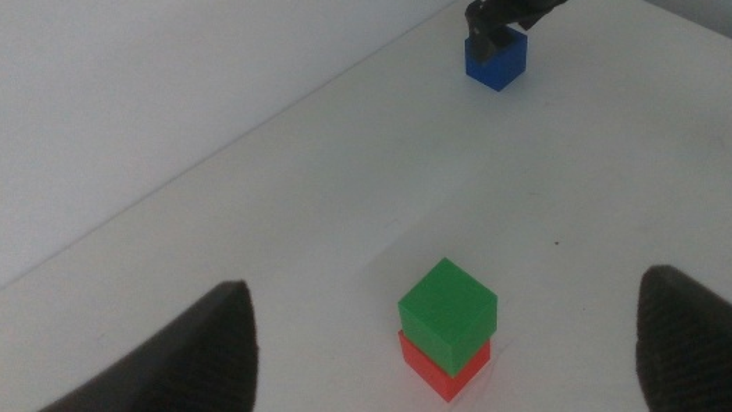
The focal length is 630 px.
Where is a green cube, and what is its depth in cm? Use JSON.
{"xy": [448, 306], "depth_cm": 42.3}
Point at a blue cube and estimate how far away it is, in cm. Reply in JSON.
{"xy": [497, 71], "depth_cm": 71.8}
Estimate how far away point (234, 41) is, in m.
0.626
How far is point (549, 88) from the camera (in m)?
0.732
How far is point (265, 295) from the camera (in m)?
0.586
